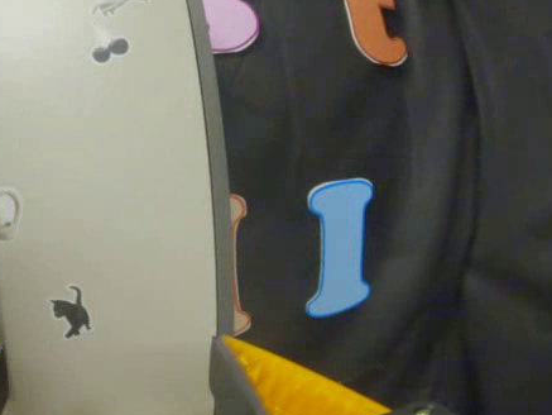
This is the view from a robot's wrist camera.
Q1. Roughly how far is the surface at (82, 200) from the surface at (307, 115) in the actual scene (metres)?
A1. That's roughly 0.507 m.

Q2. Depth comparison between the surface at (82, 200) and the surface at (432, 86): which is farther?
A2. I'd go with the surface at (432, 86).

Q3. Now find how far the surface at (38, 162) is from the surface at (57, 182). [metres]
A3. 0.027 m

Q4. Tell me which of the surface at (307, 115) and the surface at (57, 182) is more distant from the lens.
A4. The surface at (307, 115), it's more distant.

